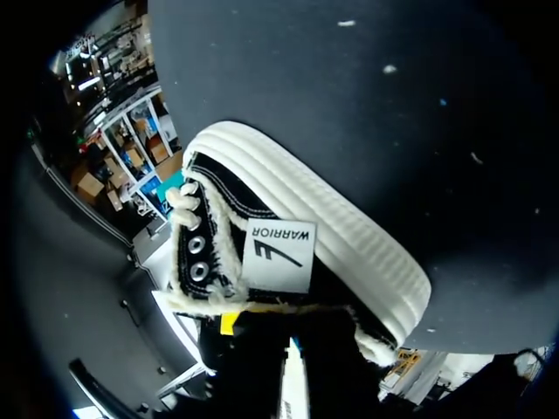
How far is the spot at (431,120) from me, looking through this camera, in centimetres? Digits only.
3.9
Distance of the spot at (151,155) from the lens, in centimetres? Digits only.
199.5
Given the spot at (140,284) and the spot at (342,261), return the one farther from the camera.
spot at (140,284)
Which object lies further away from the lens, the spot at (180,99) or the spot at (396,308)?
spot at (180,99)
Depth reading at the spot at (362,245), in centimetres? Digits only.
8.5
Please compute the straight-line distance between the spot at (431,120) and the spot at (180,99). Answer in centimetres. Digits only.
31.8
